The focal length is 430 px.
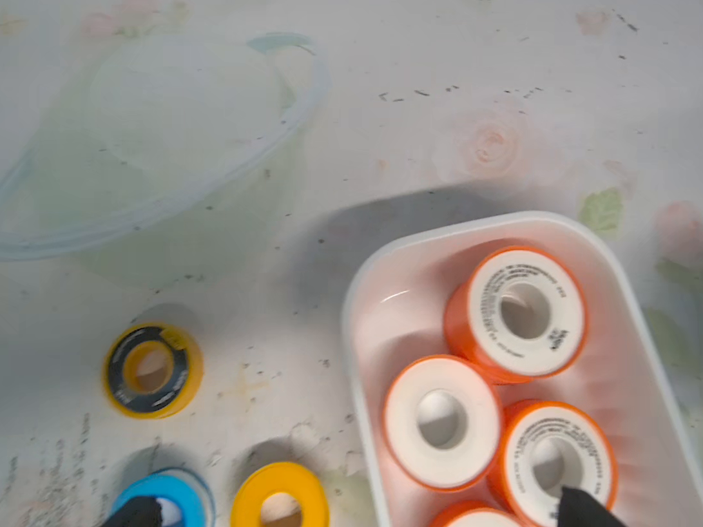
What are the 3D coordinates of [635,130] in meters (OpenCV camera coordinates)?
(0.230, -0.101, 0.347)

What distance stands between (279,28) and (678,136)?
0.335 meters

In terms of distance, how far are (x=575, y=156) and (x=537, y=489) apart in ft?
0.750

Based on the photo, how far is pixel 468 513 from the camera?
242 mm

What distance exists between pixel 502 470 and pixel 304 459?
11.7 cm

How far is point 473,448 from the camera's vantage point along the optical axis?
9.87 inches

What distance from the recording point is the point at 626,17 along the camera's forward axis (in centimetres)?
37.4

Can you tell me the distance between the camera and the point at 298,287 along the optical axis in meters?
0.297

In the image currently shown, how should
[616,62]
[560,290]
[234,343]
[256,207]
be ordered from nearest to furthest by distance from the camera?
[560,290] → [234,343] → [256,207] → [616,62]

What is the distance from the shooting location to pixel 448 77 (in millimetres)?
345

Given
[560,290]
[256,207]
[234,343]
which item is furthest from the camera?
[256,207]

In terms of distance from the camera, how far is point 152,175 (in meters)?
0.309

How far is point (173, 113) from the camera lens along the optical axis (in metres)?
0.321

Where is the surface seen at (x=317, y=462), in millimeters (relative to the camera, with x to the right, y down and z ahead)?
(-21, 115, 271)

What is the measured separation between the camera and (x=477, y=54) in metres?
0.353

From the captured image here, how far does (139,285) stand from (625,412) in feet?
1.005

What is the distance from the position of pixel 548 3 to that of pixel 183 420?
42.0 cm

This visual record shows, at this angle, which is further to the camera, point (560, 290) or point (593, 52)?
point (593, 52)

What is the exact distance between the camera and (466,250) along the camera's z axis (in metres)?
0.260

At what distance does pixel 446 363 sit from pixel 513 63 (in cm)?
24.3

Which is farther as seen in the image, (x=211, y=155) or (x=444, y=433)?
(x=211, y=155)

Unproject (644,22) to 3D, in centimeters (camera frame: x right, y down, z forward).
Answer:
(25.7, -19.8, 37.4)
